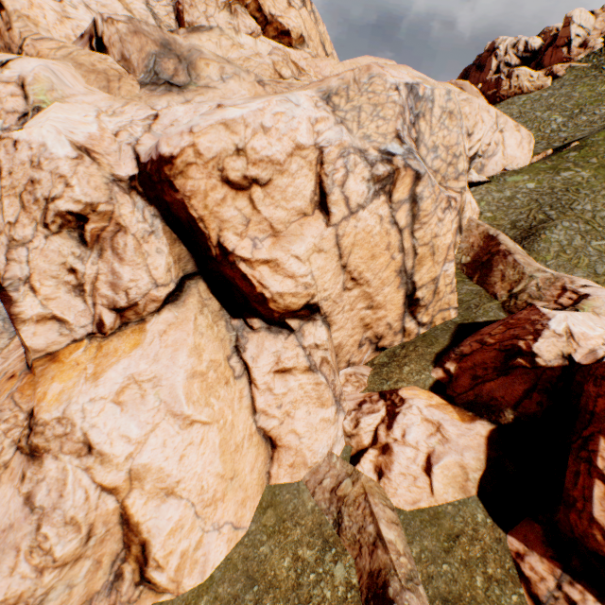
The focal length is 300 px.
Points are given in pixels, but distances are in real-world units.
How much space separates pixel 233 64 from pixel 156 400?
68.3 feet

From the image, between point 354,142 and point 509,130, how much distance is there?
31.4 meters

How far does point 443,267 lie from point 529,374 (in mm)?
7497

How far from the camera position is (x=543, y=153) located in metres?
36.7

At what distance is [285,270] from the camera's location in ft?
43.3

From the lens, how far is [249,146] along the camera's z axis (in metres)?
11.8

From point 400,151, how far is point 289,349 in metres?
10.8

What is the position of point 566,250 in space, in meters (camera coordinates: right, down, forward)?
(20.21, -4.01, 23.14)

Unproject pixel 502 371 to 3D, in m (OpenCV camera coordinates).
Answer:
(10.21, 3.55, 15.45)

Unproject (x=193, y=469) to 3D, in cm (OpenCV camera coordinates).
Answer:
(-426, 652, 1181)

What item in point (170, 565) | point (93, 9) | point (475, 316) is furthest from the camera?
point (93, 9)

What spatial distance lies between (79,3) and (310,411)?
3521 cm

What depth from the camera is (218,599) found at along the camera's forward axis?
35.6ft

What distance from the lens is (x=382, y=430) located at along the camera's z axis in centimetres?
1475

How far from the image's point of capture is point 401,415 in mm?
15203

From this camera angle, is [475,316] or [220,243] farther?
[475,316]

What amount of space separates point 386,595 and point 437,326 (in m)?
15.3

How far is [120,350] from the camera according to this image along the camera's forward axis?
12.8 m

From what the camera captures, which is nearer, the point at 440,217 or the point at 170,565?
the point at 170,565

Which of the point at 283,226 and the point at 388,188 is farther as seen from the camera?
the point at 388,188

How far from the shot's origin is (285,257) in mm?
13156

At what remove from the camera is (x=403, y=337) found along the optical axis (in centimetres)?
2027

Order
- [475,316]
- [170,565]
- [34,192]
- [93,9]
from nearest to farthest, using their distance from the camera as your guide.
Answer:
[170,565] → [34,192] → [475,316] → [93,9]
